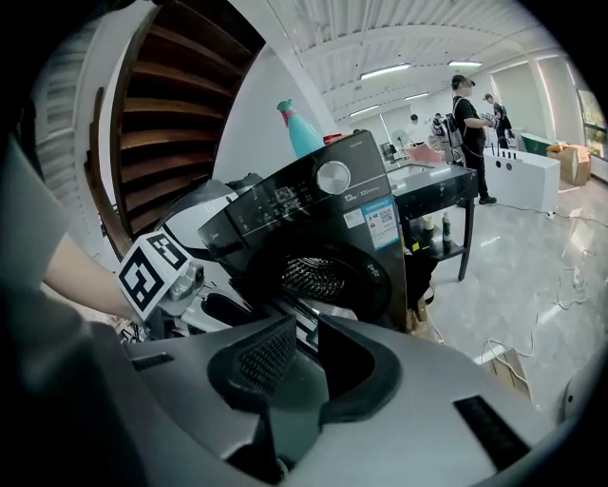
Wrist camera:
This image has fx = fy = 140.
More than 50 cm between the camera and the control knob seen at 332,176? Nope.
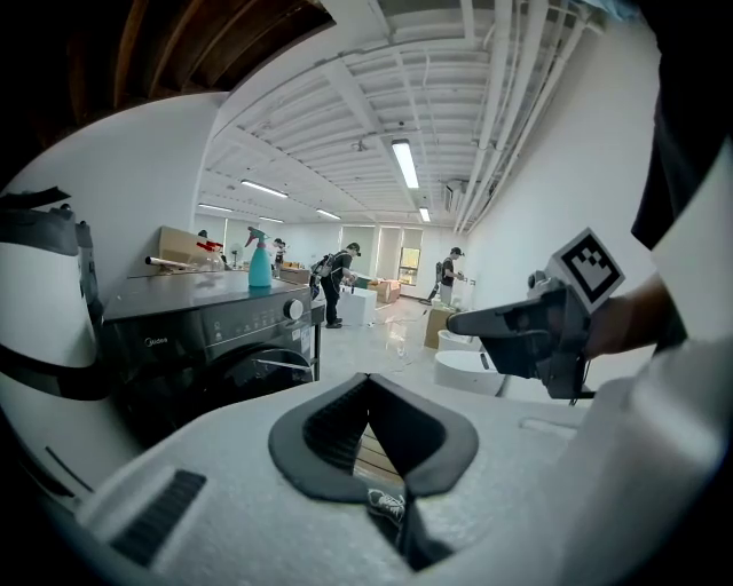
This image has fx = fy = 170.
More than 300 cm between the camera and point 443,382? Nope.
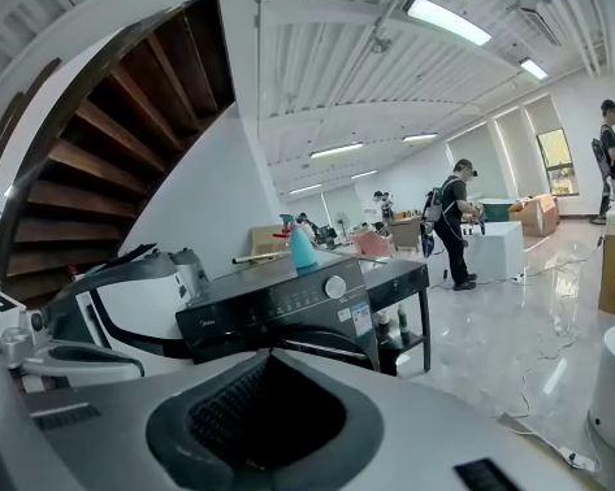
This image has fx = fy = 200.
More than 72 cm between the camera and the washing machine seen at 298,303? Nope.
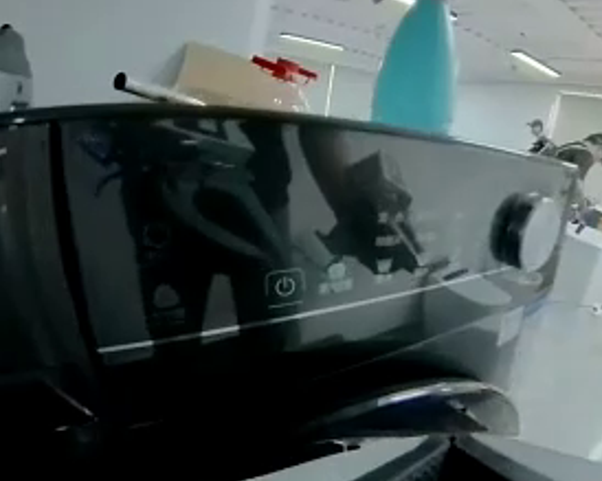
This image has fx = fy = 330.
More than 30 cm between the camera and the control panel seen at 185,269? Nope.
